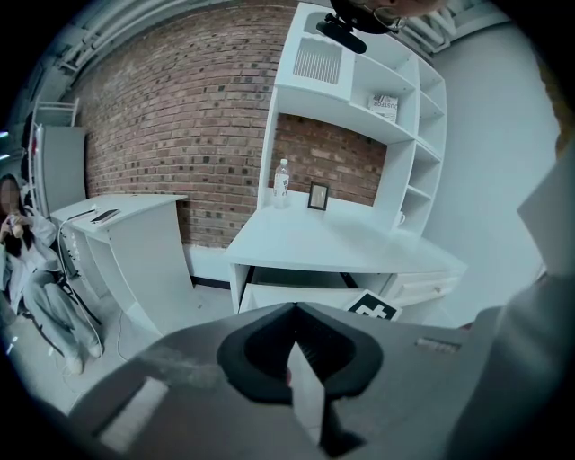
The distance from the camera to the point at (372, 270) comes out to 26 centimeters.
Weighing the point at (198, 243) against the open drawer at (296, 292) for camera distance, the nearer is the open drawer at (296, 292).
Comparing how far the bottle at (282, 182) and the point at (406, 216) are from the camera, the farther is the point at (406, 216).
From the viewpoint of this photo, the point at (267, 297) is 32 centimeters away.
